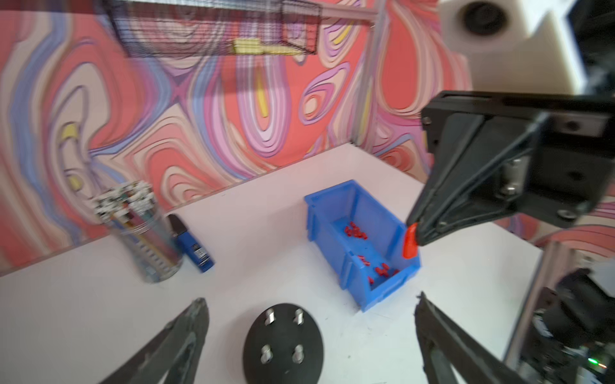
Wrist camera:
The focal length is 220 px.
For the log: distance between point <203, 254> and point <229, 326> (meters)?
0.149
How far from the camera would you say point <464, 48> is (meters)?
0.119
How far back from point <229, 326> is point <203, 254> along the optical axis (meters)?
0.072
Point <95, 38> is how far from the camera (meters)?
0.404
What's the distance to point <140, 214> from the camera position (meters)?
0.358
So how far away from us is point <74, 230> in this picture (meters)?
0.507
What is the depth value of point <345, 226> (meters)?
0.592
